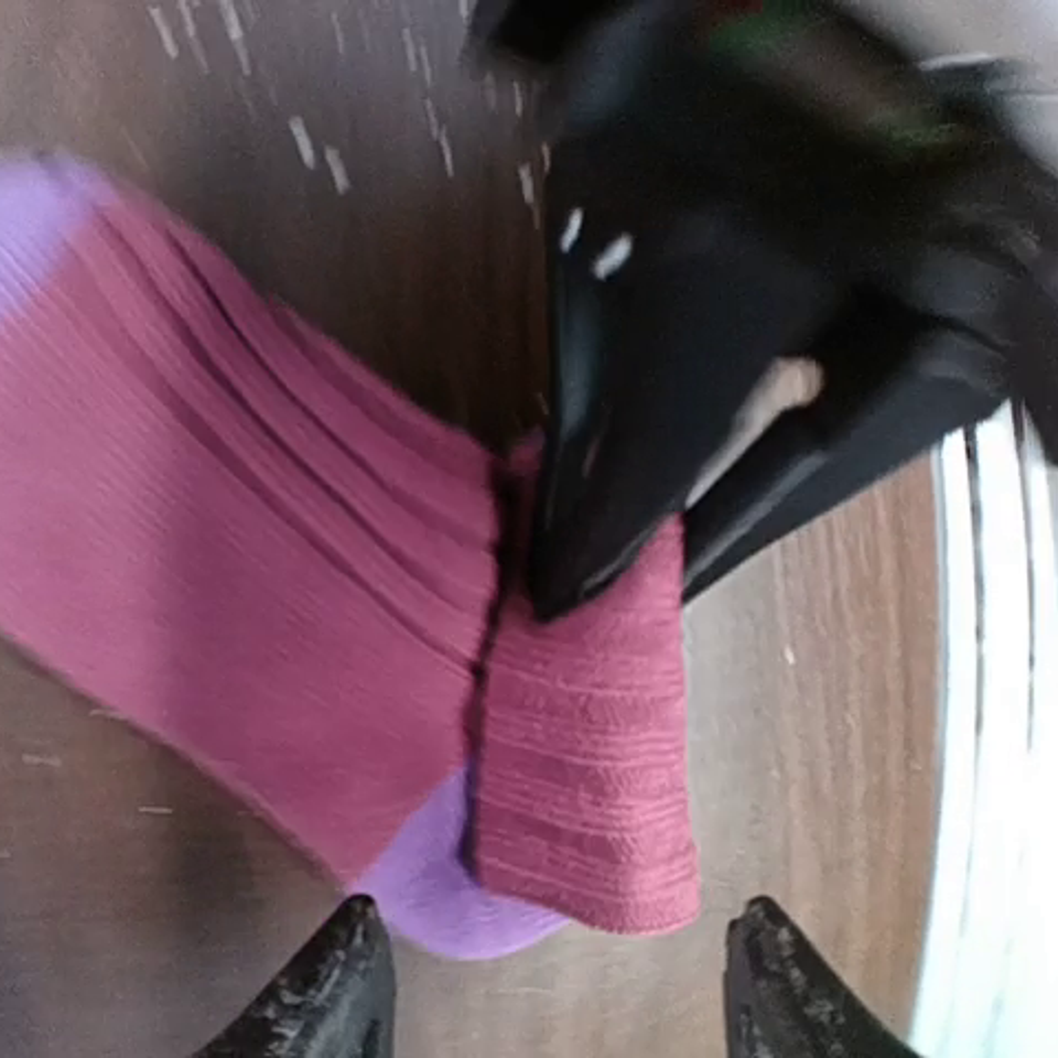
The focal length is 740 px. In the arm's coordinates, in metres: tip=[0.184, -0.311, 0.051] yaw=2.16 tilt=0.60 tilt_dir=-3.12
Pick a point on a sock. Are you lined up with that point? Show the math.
Sock: at (139, 463)
Spot straight below the gripper: (505, 870)
Offset right in the image ≈ -0.063 m
Offset up in the image ≈ 0.069 m
Image right, in the arm's axes = (cos(yaw), sin(yaw)) = (cos(2.16), sin(2.16)) = (-0.556, 0.831)
Image up, in the arm's axes = (-sin(yaw), cos(yaw)) = (-0.831, -0.556)
Move = offset right · image right + offset up · image up = -0.063 · (-0.556, 0.831) + 0.069 · (-0.831, -0.556) = (-0.022, -0.091) m
New position = tip + move = (0.184, -0.311) + (-0.022, -0.091) = (0.162, -0.402) m
Length of the move = √((-0.022)² + (-0.091)²) = 0.094 m
Lined up (within 0.02 m)? 0.094 ≥ 0.02, so no
